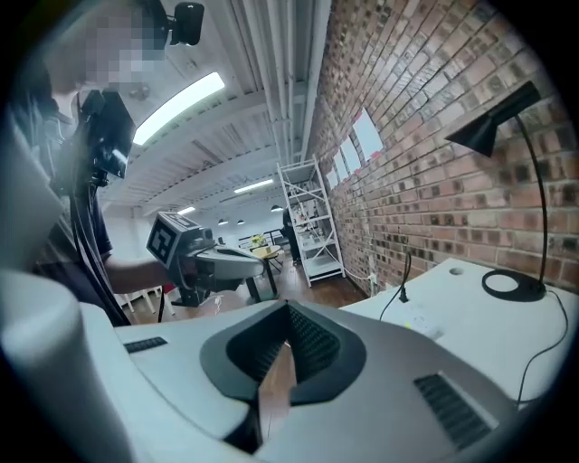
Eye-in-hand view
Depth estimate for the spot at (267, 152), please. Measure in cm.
304.4
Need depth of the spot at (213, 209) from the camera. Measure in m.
4.246
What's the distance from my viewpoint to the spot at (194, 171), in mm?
2985
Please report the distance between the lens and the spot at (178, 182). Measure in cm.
312.7
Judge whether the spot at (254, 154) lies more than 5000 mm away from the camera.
No.
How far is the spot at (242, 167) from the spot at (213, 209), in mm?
2000
